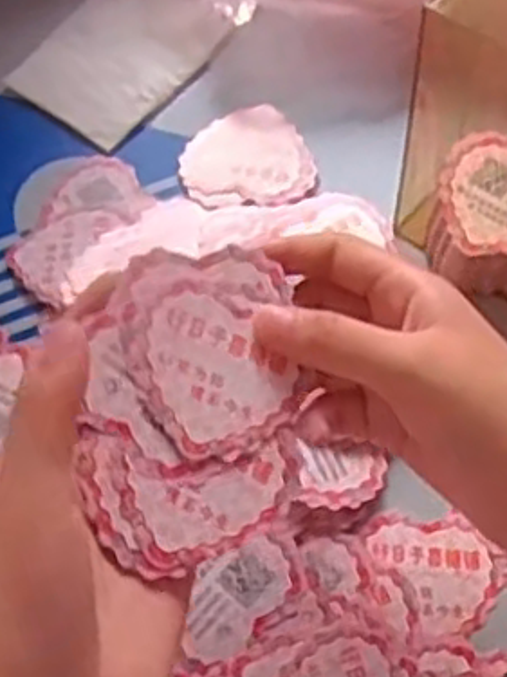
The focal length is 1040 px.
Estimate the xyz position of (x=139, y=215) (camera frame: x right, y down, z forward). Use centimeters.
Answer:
(-5.2, -5.7, 49.4)

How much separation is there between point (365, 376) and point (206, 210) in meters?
0.185

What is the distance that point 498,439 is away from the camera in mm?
322

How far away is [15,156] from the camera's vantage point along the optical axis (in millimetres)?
516

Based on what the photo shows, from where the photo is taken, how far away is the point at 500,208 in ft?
1.467

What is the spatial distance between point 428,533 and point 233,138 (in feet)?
0.721

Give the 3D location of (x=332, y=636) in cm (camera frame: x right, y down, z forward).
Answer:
(3.0, 11.3, 39.3)

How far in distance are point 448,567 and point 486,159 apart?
179 mm

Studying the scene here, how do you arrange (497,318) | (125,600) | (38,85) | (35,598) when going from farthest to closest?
1. (38,85)
2. (497,318)
3. (125,600)
4. (35,598)

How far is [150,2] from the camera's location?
55.1 cm

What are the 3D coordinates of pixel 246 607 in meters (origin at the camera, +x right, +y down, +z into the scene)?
(-0.003, 0.102, 0.395)

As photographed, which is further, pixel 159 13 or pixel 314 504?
pixel 159 13

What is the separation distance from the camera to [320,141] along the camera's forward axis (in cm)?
53.1

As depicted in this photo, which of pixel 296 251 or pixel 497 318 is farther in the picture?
pixel 497 318

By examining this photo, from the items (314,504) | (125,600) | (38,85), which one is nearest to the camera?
(125,600)

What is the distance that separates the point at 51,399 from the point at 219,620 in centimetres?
14.3

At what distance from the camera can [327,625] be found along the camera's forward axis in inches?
15.53

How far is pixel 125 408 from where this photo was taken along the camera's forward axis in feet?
1.084

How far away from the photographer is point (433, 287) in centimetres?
35.4

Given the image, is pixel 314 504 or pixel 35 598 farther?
pixel 314 504

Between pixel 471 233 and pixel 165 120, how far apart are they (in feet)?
0.567

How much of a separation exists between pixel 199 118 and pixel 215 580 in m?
0.241

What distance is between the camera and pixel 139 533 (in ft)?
1.048
